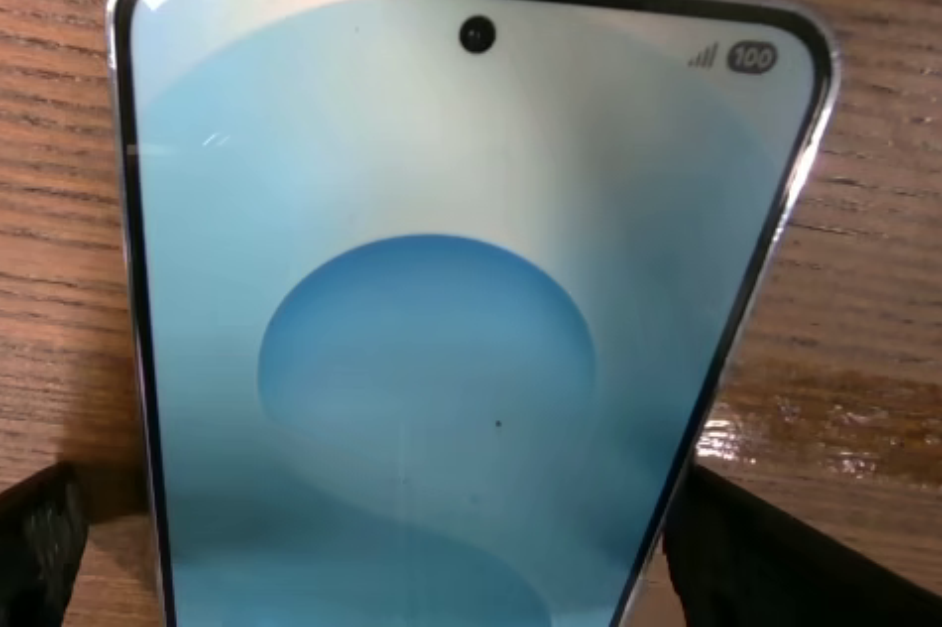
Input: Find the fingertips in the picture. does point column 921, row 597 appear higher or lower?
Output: Lower
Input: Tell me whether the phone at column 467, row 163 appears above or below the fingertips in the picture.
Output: Above
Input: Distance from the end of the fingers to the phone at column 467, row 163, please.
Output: Approx. 2.1 in
